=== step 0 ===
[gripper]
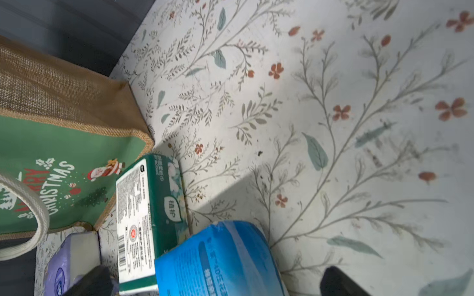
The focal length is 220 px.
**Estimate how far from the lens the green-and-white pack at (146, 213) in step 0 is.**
about 9.1 in

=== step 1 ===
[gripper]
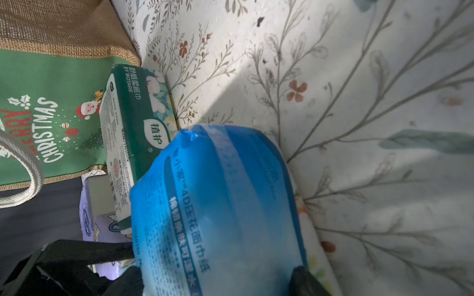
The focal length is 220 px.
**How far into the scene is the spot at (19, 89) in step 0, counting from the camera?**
about 9.4 in

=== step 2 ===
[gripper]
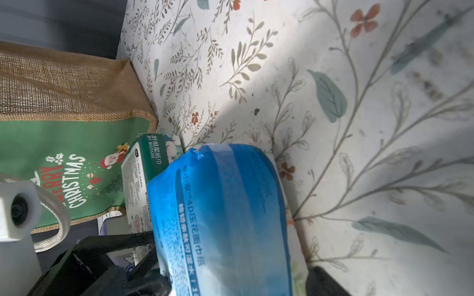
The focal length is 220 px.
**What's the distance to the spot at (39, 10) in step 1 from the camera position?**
about 10.6 in

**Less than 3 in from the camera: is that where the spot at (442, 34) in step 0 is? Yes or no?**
no

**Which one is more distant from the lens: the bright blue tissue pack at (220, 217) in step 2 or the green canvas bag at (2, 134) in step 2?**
the green canvas bag

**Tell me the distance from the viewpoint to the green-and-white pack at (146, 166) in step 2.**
about 8.4 in

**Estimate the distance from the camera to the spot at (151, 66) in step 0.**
about 15.5 in

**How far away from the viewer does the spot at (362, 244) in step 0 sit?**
about 6.5 in

